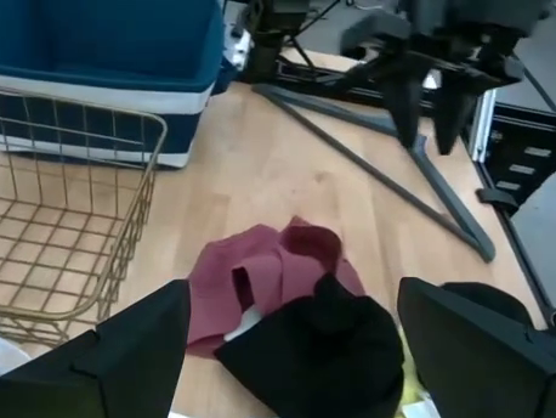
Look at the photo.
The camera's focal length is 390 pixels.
[request] I want to touch the black cloth near 316,360. How should I move, in my own frame? Measure in inches.
[reply] 1.5 to the right, 6.2 down, 6.4 forward
[request] I want to touch the yellow cloth near 410,395. How should I move, in my own frame? Measure in inches.
[reply] 4.4 to the right, 6.9 down, 5.7 forward
